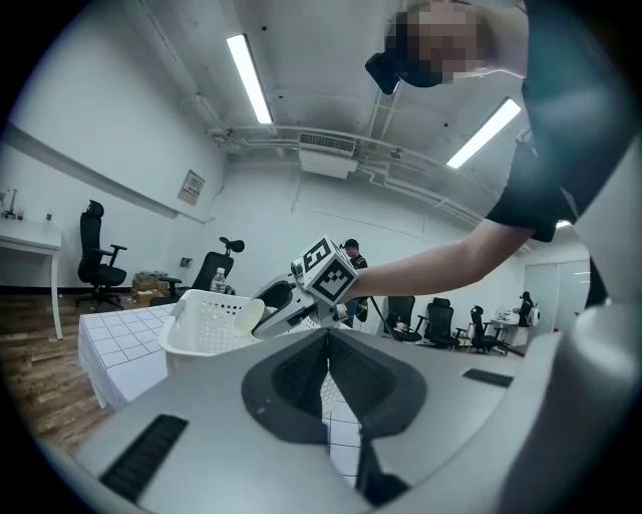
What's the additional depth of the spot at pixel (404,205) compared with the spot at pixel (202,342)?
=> 2.5 metres
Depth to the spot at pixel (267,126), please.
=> 1.9 metres
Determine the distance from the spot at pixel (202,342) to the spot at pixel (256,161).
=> 3.6 metres
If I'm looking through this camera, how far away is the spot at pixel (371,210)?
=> 2.7 metres
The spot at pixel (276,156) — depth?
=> 2.8 metres
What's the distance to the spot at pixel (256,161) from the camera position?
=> 2.8 metres
